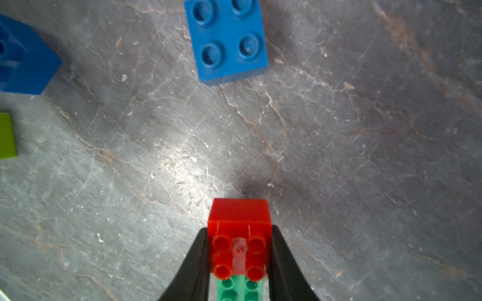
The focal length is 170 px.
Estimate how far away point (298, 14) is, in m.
0.104
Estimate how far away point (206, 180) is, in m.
0.125
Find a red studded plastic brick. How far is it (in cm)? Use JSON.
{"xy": [240, 218], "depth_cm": 8.5}
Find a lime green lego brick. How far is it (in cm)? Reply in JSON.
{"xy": [236, 289], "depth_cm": 11.4}
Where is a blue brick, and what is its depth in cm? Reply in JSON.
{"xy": [225, 23], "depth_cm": 7.2}
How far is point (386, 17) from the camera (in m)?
0.101
